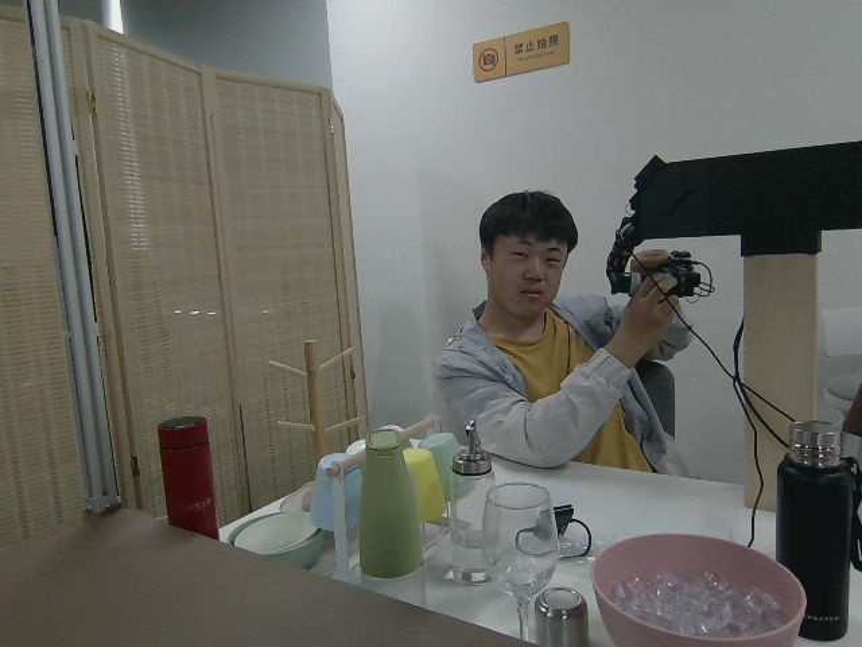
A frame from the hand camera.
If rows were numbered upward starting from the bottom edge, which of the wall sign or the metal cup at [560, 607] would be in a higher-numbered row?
the wall sign

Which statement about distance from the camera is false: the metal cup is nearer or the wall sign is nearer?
the wall sign is nearer

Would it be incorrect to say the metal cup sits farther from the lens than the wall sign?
yes

